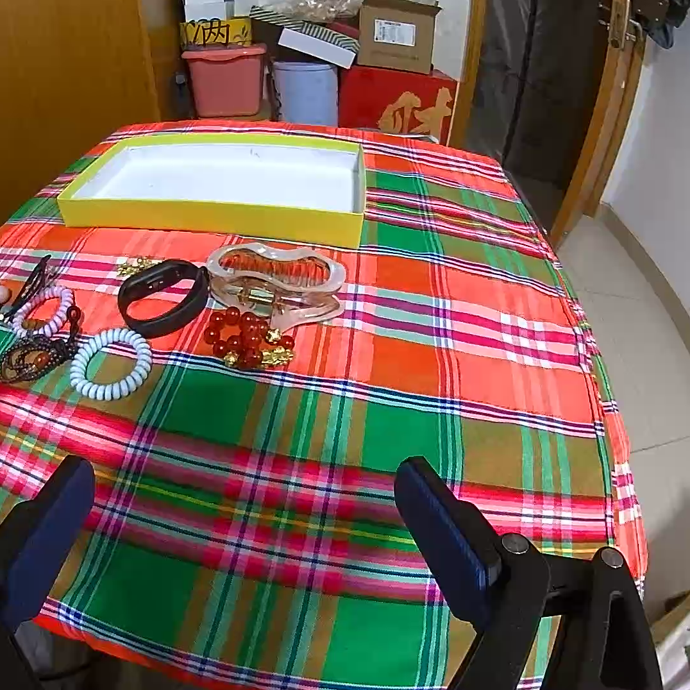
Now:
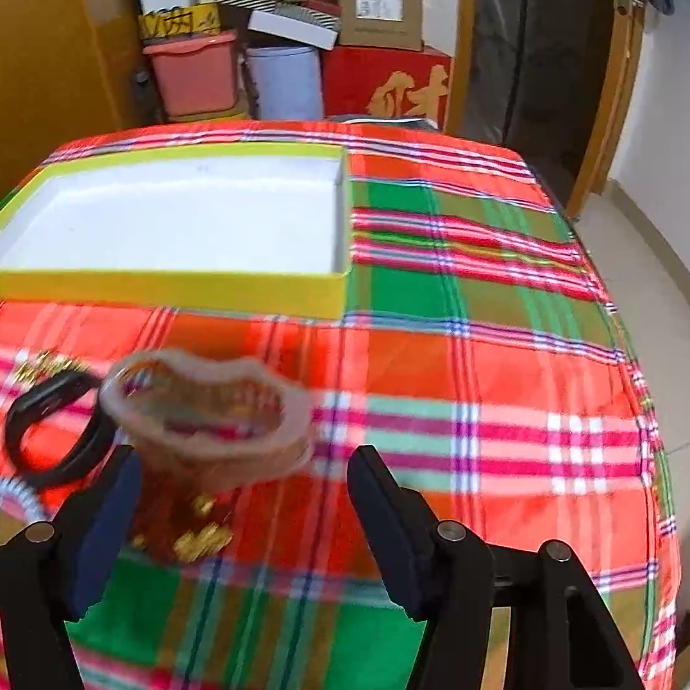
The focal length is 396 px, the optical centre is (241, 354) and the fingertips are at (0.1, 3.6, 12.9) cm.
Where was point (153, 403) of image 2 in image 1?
[243, 273]
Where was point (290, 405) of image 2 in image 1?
[334, 272]
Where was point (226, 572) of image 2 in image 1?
[289, 380]
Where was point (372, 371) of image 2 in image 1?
[379, 276]
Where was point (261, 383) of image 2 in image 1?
[316, 259]
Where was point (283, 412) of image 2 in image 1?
[330, 276]
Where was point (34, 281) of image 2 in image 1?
[134, 208]
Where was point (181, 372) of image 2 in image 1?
[261, 254]
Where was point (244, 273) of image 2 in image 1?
[293, 207]
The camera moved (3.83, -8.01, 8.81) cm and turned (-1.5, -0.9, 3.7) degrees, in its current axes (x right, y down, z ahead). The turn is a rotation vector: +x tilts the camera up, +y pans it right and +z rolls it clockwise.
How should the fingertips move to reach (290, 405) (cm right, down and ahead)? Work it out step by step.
In image 1: (334, 272)
Lens distortion: small
Without the rotation = (334, 272) rotated by (1.5, 0.9, -3.7) degrees = (335, 255)
Parallax in y = 255 - 405 = -150 px
Pixels from centre = 255 - 354 = -99 px
Depth = (focal length * move down - pixels from centre * move ahead) / parallax = (396 * (-8.01) - (-99) * 8.81) / (-150) = (-3171.96 - (-872.19)) / (-150) = -2299.77 / (-150) = 15.3 cm
Right of the camera = (x - centre x) * depth / focal length = (290 - 241) * 15.3 / 396 = 1.9 cm
Down from the camera = (y - centre y) * depth / focal length = (405 - 354) * 15.3 / 396 = 2.0 cm
Offset = (right, down, depth) - fingertips = (1.9, 2.0, 15.3) - (0.1, 3.6, 12.9) = (1.8, -1.6, 2.4) cm
Would closing now pinch that exact spot? no
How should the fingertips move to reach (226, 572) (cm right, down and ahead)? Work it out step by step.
In image 1: (289, 380)
Lens distortion: too large to triangulate
Depth ~ 14.0 cm
Right of the camera ~ -0.6 cm
Down from the camera ~ 8.7 cm
Offset = (right, down, depth) - fingertips = (-0.6, 8.7, 14.0) - (0.1, 3.6, 12.9) = (-0.7, 5.1, 1.1) cm
Would closing now pinch that exact spot? no
